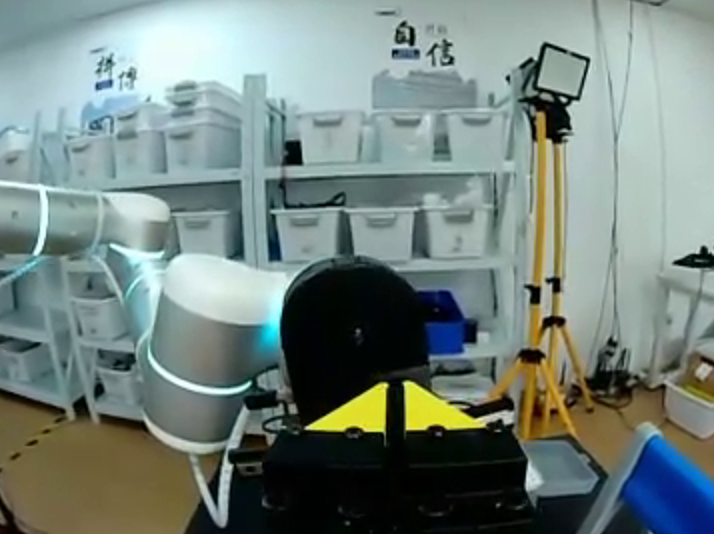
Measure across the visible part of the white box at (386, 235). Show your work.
Actual size ≈ 23.8 cm
Edge pixels: (353, 235), (411, 235)
Size in the image = 411 - 353 = 58 px
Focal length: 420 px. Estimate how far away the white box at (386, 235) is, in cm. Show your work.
Depth = focal length × actual size / size in the image = 420 × 23.8 / 58 = 172.3 cm
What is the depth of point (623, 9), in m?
2.300
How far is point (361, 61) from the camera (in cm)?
225.6
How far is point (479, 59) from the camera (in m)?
2.283
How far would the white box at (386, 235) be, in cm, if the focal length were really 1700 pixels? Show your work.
Depth = focal length × actual size / size in the image = 1700 × 23.8 / 58 = 697.6 cm
